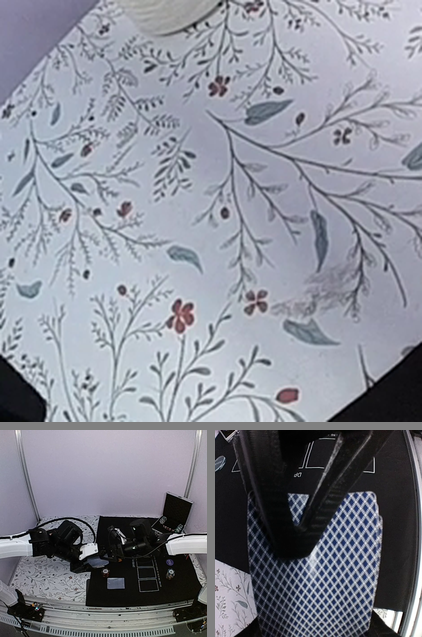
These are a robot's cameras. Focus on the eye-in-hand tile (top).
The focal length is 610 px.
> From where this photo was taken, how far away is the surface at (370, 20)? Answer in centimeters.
36.4
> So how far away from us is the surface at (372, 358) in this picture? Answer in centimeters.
26.1
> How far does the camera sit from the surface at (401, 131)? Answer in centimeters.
31.3
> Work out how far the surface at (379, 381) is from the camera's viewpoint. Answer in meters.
0.252
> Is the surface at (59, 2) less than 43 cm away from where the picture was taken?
no
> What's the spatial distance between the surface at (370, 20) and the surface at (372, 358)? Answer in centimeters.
21.1
